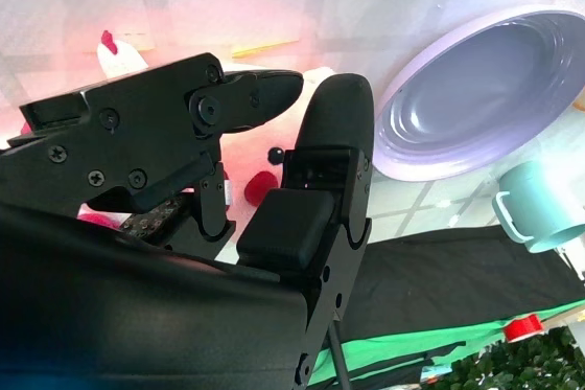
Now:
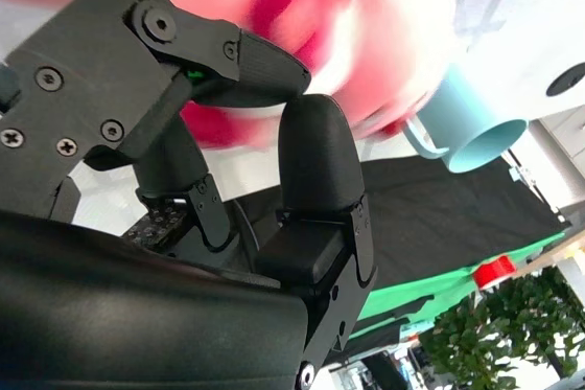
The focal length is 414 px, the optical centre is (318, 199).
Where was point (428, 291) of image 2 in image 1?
[463, 337]
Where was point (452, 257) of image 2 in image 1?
[488, 310]
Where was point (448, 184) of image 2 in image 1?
[489, 244]
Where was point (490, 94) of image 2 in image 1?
[567, 201]
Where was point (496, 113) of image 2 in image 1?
[571, 216]
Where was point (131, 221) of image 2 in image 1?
hidden
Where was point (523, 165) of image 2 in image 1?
hidden
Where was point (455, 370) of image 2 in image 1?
out of view
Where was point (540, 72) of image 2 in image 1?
out of view
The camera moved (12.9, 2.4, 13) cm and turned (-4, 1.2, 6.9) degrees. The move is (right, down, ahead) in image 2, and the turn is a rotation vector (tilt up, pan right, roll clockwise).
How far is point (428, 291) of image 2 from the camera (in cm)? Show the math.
Same point in image 1: (463, 337)
Lens distortion: small
Corrected for the turn = (463, 337) rotated by (4, -1.2, -6.9) degrees = (464, 287)
Shift in x = 464 − 428 = 36 px
Pixels from centre = 464 − 318 = 146 px
Depth = (focal length × move right − pixels from centre × move ahead) / shift = (414 × 12.9 − 146 × 13) / 36 = (5340.6 − 1898) / 36 = 3442.6 / 36 = 95.6 cm
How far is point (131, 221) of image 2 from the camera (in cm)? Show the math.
Same point in image 1: hidden, so can't triangulate
Depth ≈ 42.9 cm
